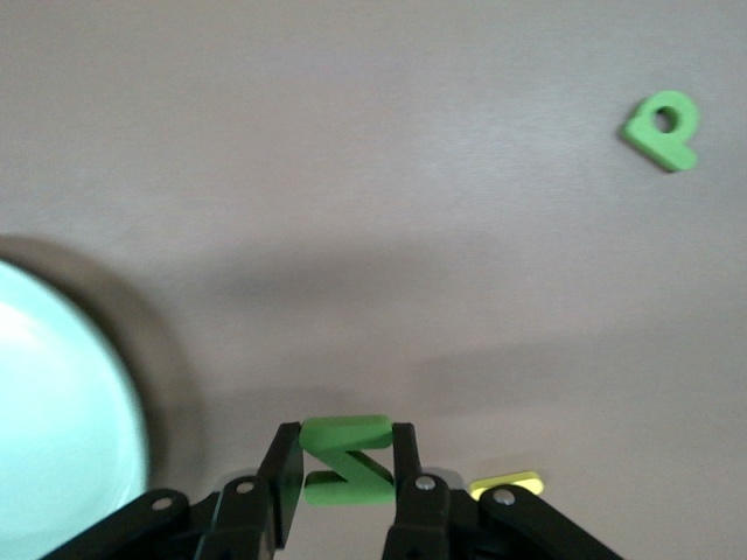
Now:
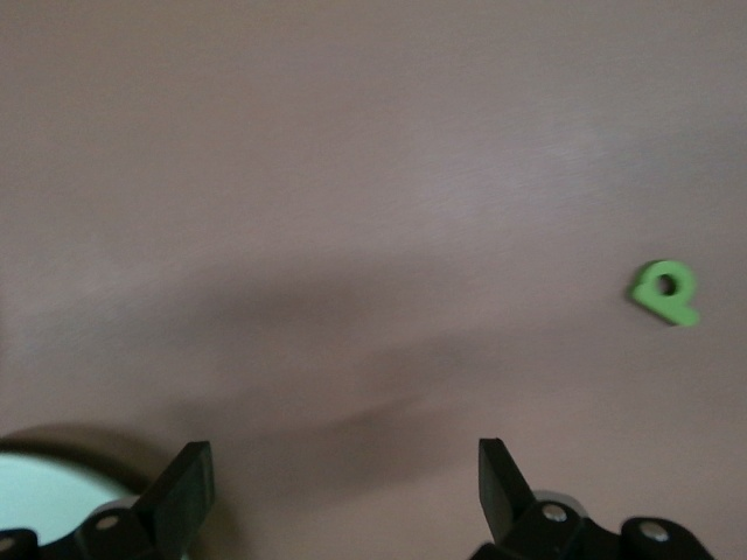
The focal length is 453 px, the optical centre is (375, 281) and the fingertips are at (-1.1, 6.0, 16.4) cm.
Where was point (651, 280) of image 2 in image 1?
[648, 114]
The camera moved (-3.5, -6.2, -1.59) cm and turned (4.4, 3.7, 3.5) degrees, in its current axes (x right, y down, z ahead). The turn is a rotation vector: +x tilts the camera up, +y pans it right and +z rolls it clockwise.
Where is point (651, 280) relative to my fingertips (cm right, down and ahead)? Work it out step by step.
Match in image 1: (648, 114)
Lens distortion: small
Corrected for the turn = (648, 114) rotated by (-4.4, -3.7, -3.5) degrees = (594, 143)
Disparity in y = 143 - 280 = -137 px
Pixels from centre = 143 - 281 = -138 px
Depth = (focal length × move down - pixels from centre × move ahead) / disparity = (453 × (-6.2) - (-138) × (-1.59)) / (-137) = (-2808.6 - 219.42) / (-137) = -3028.02 / (-137) = 22.1 cm
Right of the camera = (x - centre x) × depth / focal length = (651 - 375) × 22.1 / 453 = 13.5 cm
Down from the camera = (y - centre y) × depth / focal length = (280 - 281) × 22.1 / 453 = 0.0 cm
Offset = (right, down, depth) - fingertips = (13.5, 0.0, 22.1) - (-1.1, 6.0, 16.4) = (14.6, -6.0, 5.7) cm
Would the fingertips close on that exact spot? no
